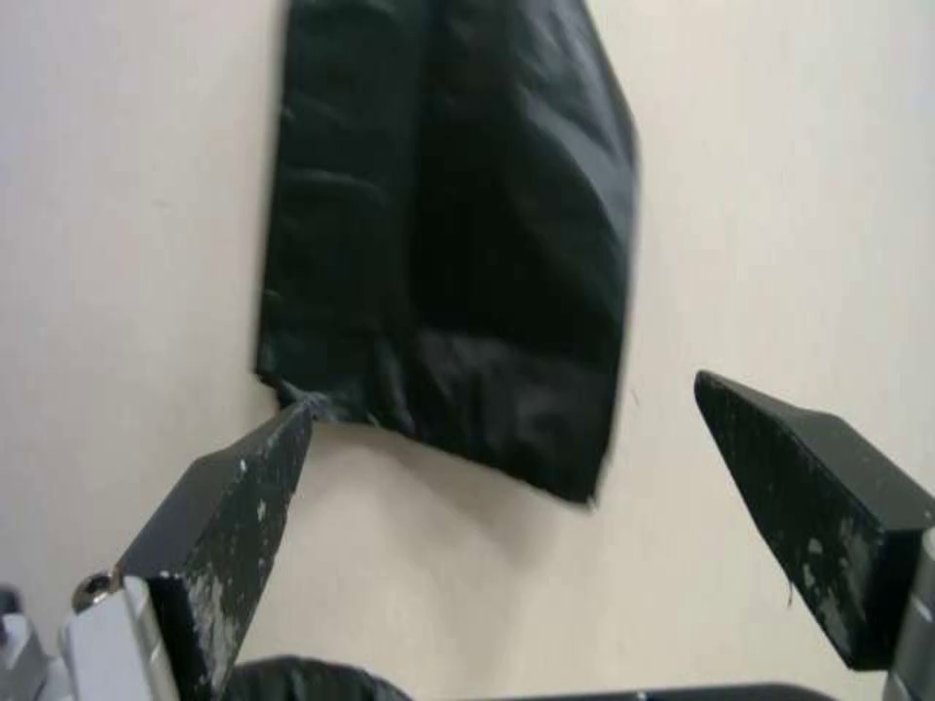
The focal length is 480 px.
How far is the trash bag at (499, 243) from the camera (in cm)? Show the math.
Actual size ≈ 29.1 cm
Edge pixels: (269, 222), (630, 256)
Size in the image = √((630 − 269)² + (256 − 222)²) = 363 px
Depth = focal length × actual size ÷ size in the image = 480 × 29.1 ÷ 363 = 38.5 cm
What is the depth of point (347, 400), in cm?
42.4
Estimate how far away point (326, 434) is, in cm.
48.0
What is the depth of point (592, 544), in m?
0.43
